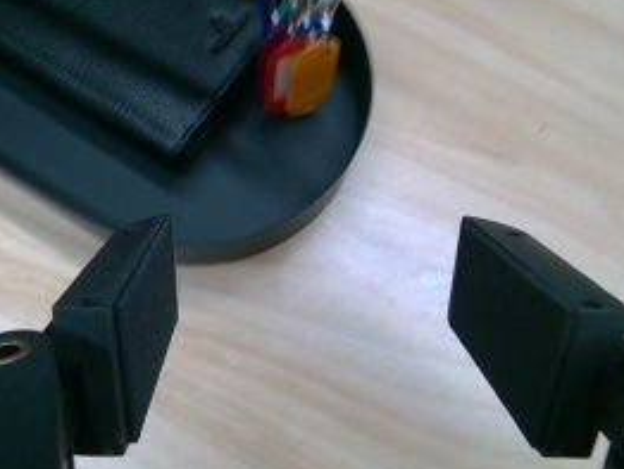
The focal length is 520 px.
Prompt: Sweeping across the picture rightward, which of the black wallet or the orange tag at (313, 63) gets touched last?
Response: the orange tag

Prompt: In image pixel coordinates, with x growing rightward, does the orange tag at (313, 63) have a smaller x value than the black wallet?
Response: no

